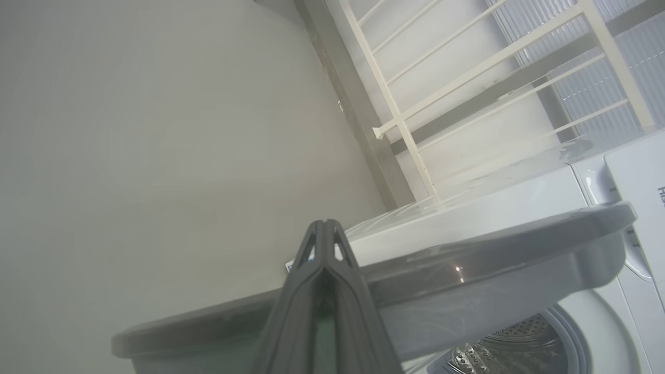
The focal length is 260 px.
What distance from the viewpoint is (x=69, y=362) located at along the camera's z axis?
1.167 ft

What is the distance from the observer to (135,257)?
0.479m

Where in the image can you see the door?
(493,260)

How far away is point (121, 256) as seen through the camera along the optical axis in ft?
1.523

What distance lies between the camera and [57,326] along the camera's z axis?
1.196ft

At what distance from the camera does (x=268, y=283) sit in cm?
65.8

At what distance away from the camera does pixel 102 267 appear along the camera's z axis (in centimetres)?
43.7

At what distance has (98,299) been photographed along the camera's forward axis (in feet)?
1.367

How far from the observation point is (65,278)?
39.5cm
